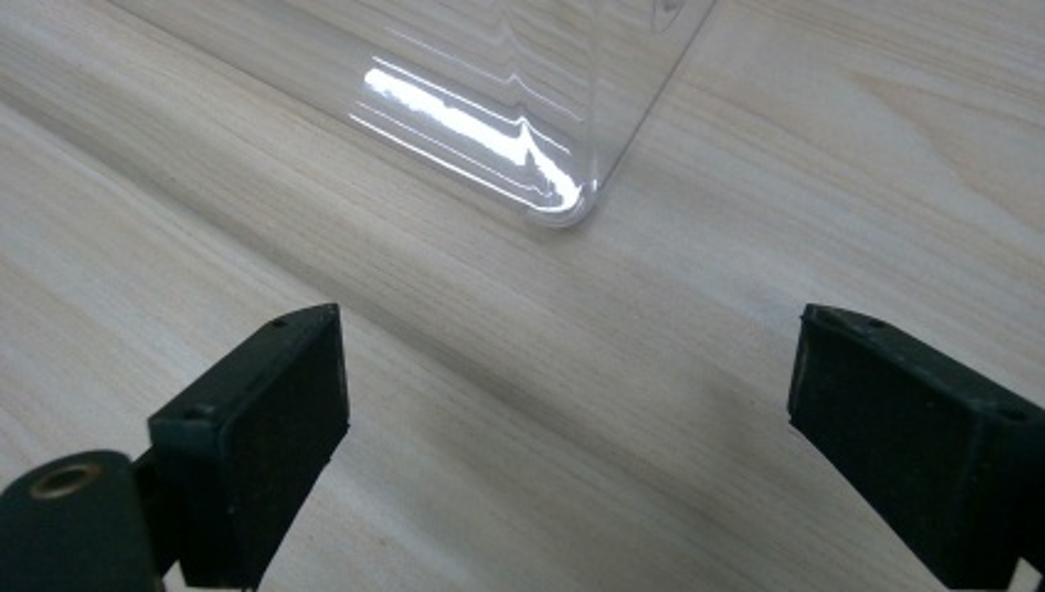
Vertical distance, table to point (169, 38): 0.000 meters
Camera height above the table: 0.125 meters
